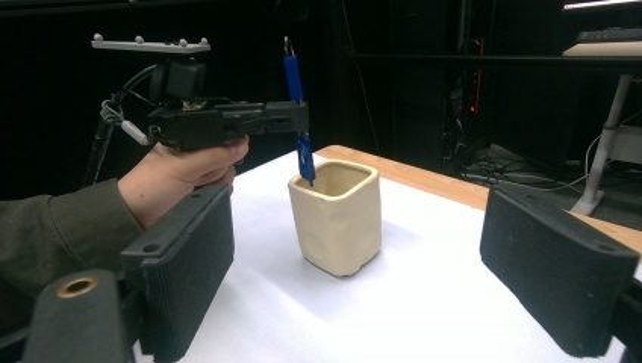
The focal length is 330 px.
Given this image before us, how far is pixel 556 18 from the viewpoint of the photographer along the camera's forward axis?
1512mm

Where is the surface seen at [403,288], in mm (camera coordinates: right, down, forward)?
(88, 114, 351)

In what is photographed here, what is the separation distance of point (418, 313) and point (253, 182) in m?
0.394

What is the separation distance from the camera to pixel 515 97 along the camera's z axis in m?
1.782

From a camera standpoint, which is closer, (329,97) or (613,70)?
(613,70)

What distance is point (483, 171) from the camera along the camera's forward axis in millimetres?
1924

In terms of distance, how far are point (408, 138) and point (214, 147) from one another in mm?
1572

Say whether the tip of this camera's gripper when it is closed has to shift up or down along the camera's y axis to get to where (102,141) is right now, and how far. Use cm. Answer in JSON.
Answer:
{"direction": "up", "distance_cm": 4.4}

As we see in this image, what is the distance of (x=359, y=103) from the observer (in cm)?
159.1

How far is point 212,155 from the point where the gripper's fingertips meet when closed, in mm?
208

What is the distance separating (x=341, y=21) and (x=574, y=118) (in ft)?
3.669

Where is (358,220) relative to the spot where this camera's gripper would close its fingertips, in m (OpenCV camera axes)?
(0.030, 0.034, 0.231)

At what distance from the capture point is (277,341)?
31.1 centimetres

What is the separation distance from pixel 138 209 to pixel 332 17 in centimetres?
128.9

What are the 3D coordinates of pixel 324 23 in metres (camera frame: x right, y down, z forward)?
(0.016, -0.665, 1.382)

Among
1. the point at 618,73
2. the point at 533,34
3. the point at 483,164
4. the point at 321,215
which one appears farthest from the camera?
the point at 483,164

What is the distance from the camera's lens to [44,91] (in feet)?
2.741

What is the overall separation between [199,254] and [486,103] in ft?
7.515

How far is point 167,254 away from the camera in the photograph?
6.5cm

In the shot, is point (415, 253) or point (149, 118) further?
point (415, 253)

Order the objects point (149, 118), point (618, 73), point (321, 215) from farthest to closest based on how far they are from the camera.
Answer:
1. point (618, 73)
2. point (321, 215)
3. point (149, 118)

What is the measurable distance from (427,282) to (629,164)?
2.038m

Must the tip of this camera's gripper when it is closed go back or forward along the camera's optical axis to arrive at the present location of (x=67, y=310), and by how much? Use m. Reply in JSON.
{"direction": "back", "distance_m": 0.059}

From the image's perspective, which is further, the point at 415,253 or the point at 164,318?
the point at 415,253

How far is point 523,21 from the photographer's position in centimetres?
169.2

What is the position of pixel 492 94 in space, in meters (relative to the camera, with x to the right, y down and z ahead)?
(1.038, -0.524, 1.977)

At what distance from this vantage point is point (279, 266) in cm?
40.4
